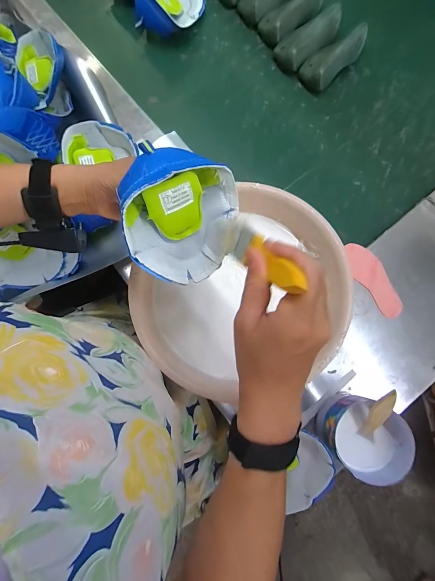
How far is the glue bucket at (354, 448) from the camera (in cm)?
44.4
